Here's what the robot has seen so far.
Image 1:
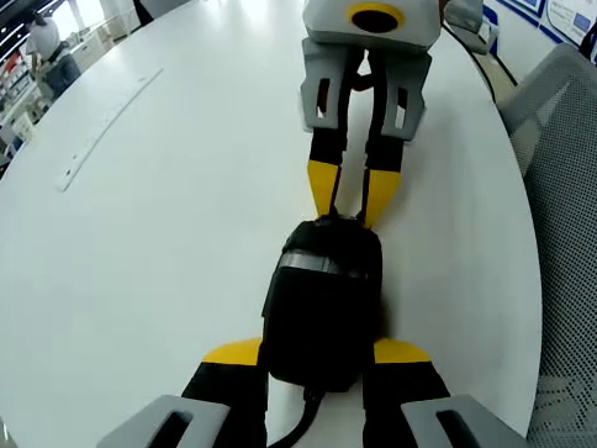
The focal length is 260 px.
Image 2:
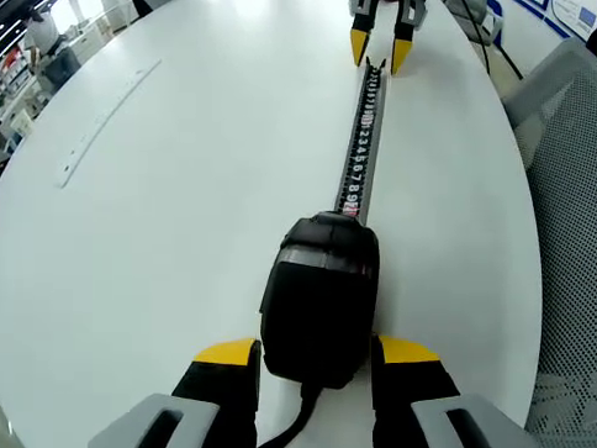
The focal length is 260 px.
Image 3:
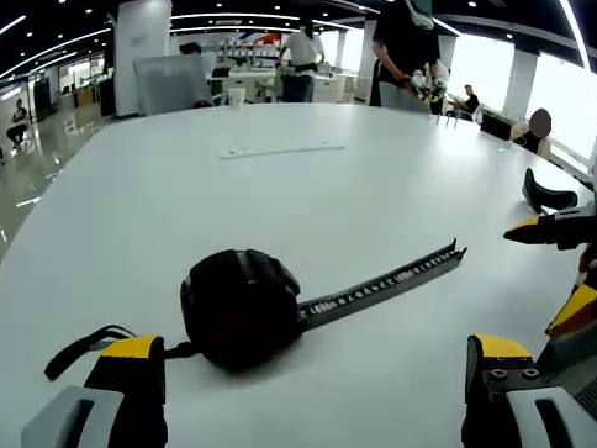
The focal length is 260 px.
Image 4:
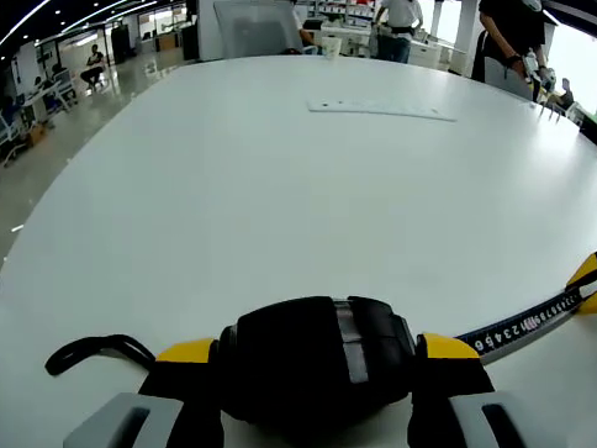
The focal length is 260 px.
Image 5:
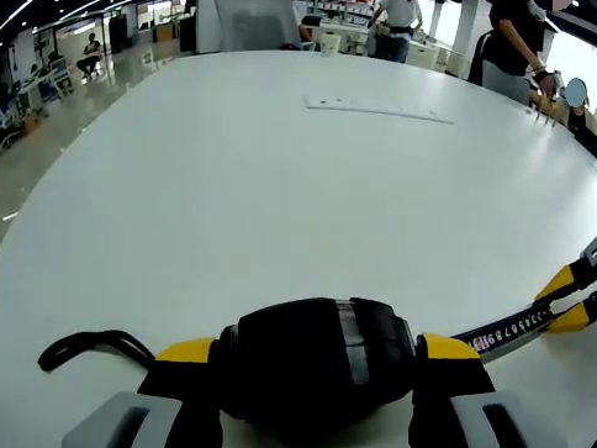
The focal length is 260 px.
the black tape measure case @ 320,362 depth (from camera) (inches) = 2.8
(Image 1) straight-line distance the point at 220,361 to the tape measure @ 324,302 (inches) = 1.9
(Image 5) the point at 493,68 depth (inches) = 35.0
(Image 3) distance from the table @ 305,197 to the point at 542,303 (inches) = 15.9
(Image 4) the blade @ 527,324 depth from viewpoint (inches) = 5.4
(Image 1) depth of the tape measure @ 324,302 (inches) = 3.5
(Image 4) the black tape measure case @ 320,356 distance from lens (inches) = 2.9
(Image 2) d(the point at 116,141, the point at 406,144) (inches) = 14.6
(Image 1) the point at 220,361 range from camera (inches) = 3.5
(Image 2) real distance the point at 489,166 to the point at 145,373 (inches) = 14.5
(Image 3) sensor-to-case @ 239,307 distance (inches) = 6.0
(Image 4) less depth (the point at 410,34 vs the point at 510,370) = point at 510,370
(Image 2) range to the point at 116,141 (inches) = 11.4
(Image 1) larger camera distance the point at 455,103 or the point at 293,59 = point at 293,59
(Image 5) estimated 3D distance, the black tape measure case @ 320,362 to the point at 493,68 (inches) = 60.8
